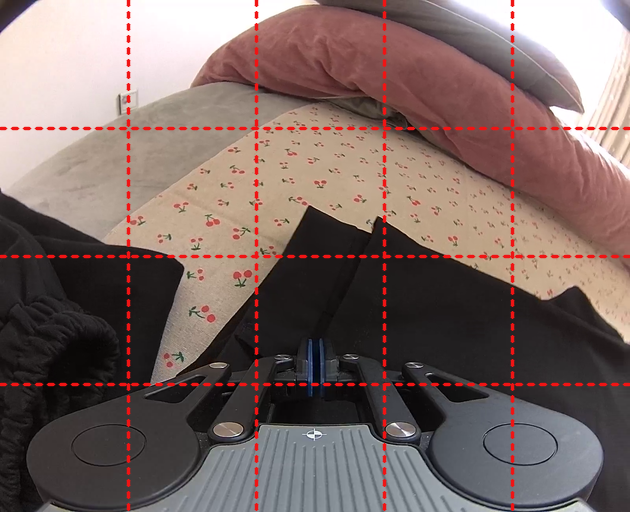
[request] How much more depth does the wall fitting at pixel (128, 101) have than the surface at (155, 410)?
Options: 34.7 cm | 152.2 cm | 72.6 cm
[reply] 72.6 cm
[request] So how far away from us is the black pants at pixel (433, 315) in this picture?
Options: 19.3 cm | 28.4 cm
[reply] 19.3 cm
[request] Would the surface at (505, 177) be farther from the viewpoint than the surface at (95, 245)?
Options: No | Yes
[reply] Yes
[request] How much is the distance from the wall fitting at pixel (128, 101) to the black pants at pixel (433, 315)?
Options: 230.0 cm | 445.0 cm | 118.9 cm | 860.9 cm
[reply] 118.9 cm
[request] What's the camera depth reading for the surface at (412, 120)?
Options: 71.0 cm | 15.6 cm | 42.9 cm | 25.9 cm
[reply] 42.9 cm
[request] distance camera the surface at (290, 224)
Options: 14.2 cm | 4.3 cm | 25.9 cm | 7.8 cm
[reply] 25.9 cm
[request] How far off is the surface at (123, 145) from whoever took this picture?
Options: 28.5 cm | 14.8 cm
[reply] 28.5 cm
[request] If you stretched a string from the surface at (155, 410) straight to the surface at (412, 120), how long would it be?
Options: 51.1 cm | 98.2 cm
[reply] 51.1 cm
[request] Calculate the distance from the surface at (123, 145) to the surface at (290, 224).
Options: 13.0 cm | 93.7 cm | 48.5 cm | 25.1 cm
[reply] 25.1 cm
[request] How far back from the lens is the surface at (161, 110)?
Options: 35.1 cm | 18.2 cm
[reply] 35.1 cm
